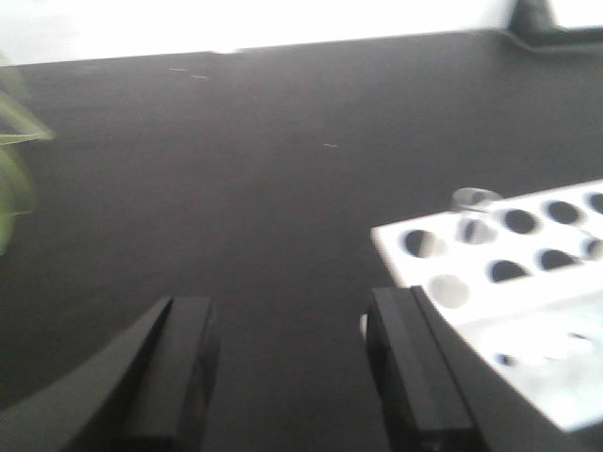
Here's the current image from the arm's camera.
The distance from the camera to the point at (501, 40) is 69.4 cm.
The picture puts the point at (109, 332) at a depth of 32.1 cm.
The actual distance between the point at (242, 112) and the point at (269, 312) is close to 29.2 cm.
